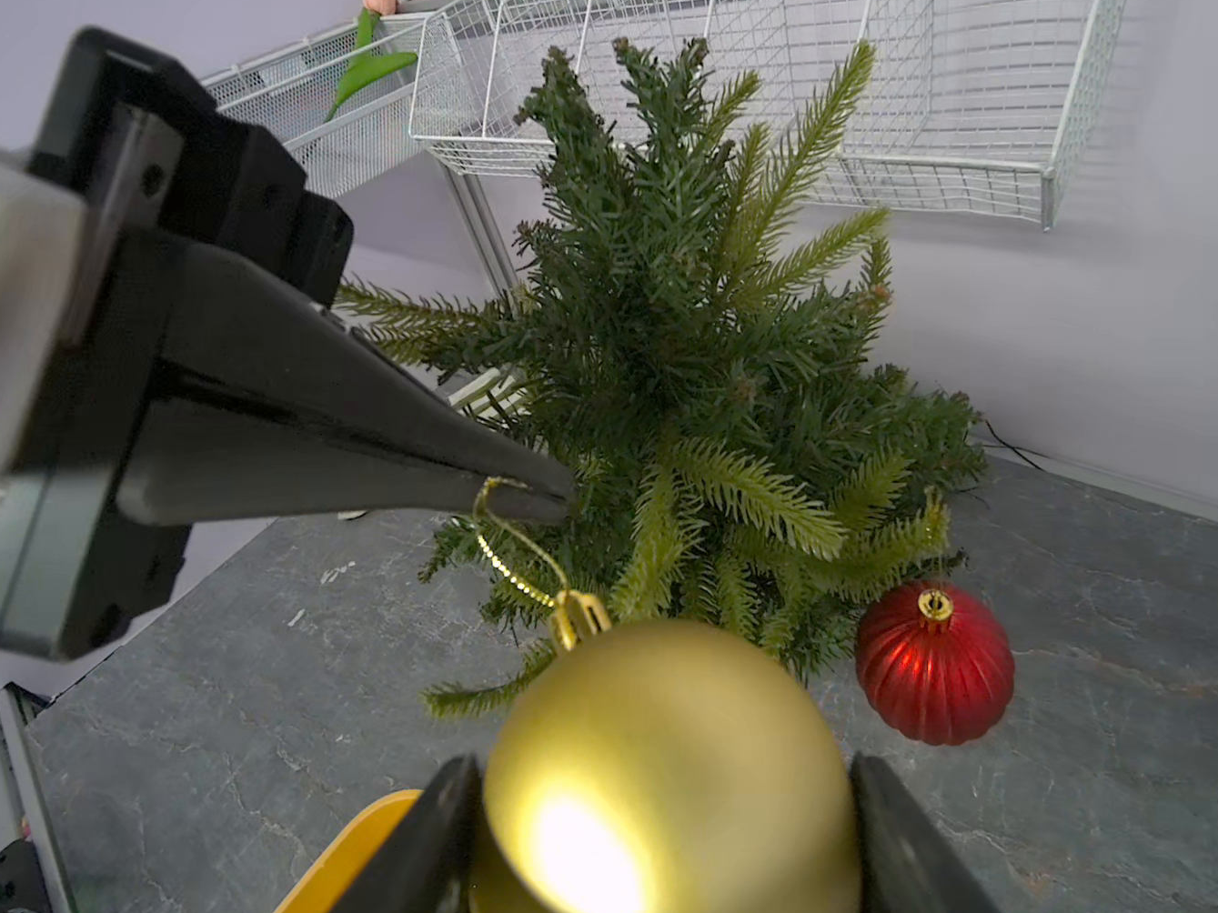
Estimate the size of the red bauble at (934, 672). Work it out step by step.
Real size ≈ 5.4 cm
Edge pixels: (928, 742), (942, 584)
Size in the image = √((942 - 928)² + (742 - 584)²) = 159 px
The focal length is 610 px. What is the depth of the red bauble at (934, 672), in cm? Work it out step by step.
Distance from the camera = focal length · real size / size in the image = 610 · 5.4 / 159 = 20.7 cm
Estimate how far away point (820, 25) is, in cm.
44.2
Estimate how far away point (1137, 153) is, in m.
0.380
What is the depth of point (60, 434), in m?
0.084
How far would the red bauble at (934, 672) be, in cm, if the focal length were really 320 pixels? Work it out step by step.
Distance from the camera = focal length · real size / size in the image = 320 · 5.4 / 159 = 10.9 cm
